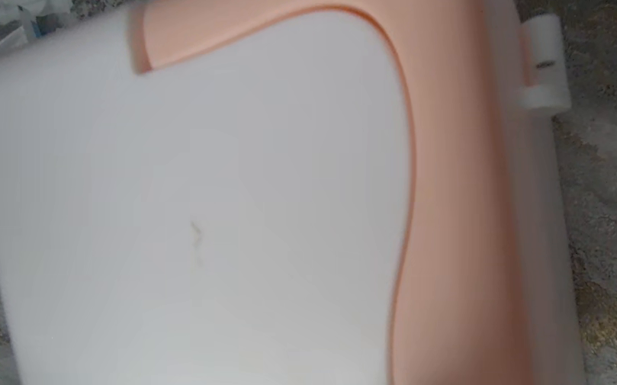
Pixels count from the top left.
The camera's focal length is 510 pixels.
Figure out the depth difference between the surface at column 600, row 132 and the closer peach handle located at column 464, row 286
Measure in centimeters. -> Roughly 11.5 centimetres.
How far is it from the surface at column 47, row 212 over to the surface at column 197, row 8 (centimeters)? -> Roughly 6.8 centimetres.
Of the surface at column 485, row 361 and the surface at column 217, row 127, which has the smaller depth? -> The surface at column 485, row 361.
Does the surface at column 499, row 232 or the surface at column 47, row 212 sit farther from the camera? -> The surface at column 47, row 212.
